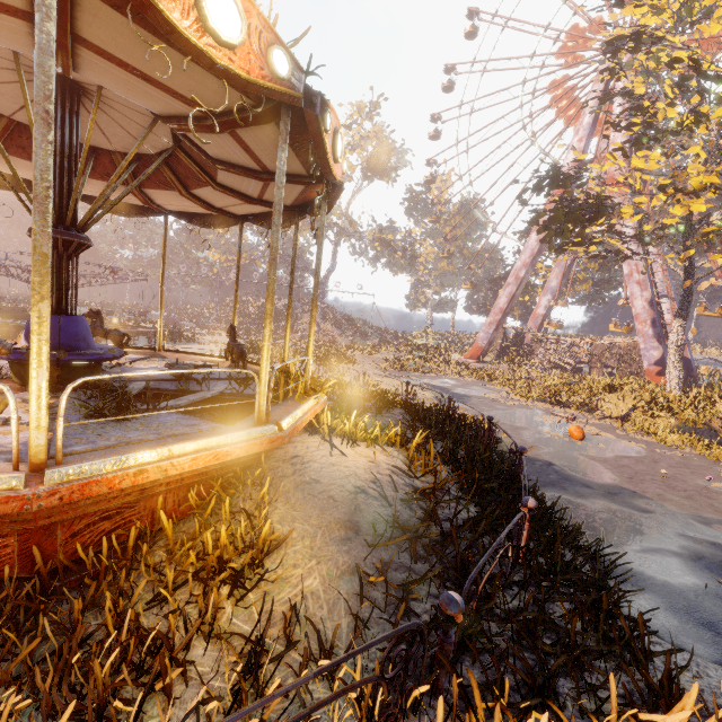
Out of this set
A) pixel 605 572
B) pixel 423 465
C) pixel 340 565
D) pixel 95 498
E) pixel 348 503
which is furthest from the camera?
pixel 605 572

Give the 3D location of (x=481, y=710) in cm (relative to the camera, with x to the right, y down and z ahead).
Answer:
(69, 201, 208)

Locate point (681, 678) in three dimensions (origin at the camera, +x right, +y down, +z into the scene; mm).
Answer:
(2742, 2713, 3084)

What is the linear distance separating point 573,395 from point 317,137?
18.6 metres

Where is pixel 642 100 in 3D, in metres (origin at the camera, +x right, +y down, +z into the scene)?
(13.57, -12.54, 17.41)

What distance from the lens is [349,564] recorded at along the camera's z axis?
10.7 ft

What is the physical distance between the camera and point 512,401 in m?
18.4

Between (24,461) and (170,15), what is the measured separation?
3486 millimetres

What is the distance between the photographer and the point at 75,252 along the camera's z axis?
523cm

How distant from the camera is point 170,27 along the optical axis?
8.42 feet

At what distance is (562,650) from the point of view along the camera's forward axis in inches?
105

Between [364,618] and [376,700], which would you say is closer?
[376,700]

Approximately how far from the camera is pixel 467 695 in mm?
2266

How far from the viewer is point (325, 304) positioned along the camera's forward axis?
56.1 meters

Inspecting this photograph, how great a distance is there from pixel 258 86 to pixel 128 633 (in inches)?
176

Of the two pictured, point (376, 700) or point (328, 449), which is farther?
point (328, 449)

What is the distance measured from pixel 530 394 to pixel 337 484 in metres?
18.7

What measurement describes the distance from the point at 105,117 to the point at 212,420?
18.1ft

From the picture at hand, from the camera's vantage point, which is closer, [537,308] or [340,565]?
[340,565]

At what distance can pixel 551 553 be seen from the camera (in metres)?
4.42

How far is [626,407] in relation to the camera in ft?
54.4

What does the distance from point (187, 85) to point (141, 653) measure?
466 cm

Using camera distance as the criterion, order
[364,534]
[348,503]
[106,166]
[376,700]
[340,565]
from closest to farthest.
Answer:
1. [376,700]
2. [340,565]
3. [364,534]
4. [348,503]
5. [106,166]
